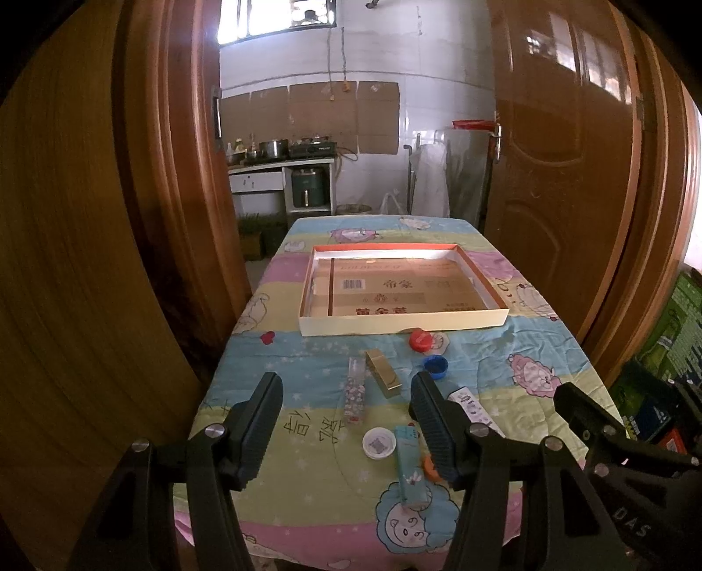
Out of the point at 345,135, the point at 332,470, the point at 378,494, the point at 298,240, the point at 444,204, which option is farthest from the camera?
the point at 345,135

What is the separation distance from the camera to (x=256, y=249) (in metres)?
1.985

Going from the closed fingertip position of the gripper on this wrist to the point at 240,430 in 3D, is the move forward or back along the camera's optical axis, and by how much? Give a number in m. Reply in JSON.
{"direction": "back", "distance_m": 0.056}

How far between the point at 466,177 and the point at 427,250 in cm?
141.0

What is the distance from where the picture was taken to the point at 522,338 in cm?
33.9

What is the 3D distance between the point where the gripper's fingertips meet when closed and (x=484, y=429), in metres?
0.073

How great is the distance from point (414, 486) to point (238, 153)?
210.0 cm

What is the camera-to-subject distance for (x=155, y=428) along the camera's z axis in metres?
0.207

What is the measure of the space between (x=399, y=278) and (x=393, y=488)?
351mm

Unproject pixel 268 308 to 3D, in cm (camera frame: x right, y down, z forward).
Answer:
(-12.5, 0.3, 41.1)

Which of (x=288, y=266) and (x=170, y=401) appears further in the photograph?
(x=288, y=266)

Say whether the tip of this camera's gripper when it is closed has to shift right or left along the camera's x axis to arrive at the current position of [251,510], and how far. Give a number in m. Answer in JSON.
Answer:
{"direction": "left", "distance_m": 0.084}

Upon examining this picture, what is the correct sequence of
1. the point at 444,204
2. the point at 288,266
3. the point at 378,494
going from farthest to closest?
the point at 444,204 → the point at 288,266 → the point at 378,494

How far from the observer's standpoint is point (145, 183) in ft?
0.701

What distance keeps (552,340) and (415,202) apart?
4.868 feet

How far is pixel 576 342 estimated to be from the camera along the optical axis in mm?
323

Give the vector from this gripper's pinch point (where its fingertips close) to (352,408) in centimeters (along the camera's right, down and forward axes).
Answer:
(0.4, 6.6, 12.5)

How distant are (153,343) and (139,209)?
0.155 meters

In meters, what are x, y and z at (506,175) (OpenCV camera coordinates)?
(0.695, -0.577, 0.933)

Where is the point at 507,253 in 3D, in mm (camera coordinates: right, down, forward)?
(695, -233, 1008)

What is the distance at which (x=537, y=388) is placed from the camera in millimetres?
266

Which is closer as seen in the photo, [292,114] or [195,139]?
[195,139]

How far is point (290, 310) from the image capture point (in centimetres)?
40.7

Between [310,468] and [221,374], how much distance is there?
165 mm

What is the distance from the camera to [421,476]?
19.7 centimetres

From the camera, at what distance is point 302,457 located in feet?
0.732

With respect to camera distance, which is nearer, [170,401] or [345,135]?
[170,401]
